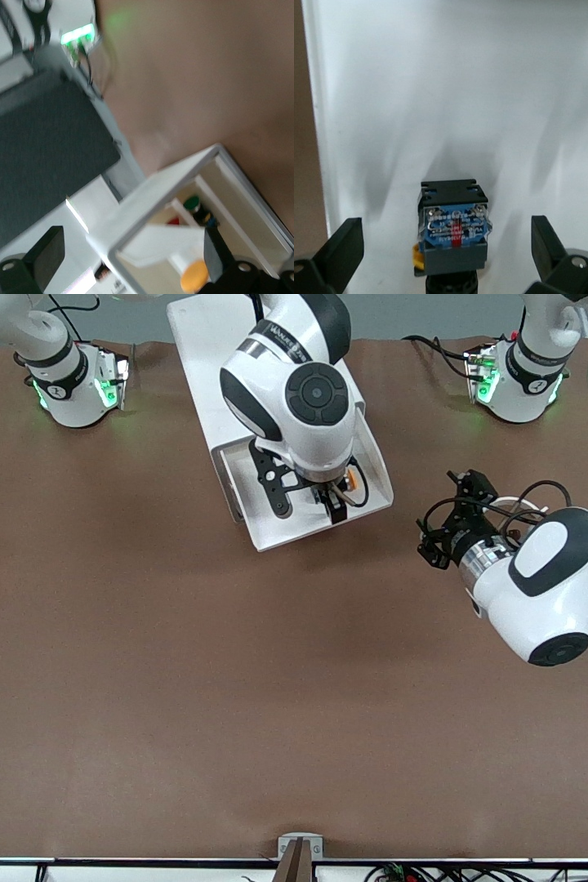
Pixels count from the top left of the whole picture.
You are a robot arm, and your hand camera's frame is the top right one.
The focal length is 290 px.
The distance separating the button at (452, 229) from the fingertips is 1.8cm.
